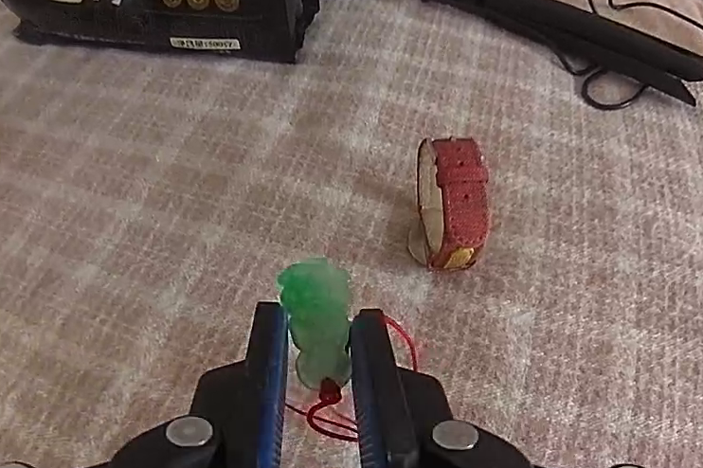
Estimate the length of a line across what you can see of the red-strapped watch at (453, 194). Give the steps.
True size ≈ 5.4 cm
Edge pixels: (451, 269), (455, 138)
Size in the image = √((455 - 451)² + (269 - 138)²) = 131 px
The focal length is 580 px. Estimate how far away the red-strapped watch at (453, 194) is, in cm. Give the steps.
Distance from the camera = focal length · true size / size in the image = 580 · 5.4 / 131 = 23.9 cm
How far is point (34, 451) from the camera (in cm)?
19.8
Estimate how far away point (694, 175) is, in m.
0.283
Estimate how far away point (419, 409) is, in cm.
8.9
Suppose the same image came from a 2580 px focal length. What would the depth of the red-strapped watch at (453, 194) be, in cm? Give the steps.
Distance from the camera = focal length · true size / size in the image = 2580 · 5.4 / 131 = 106.4 cm
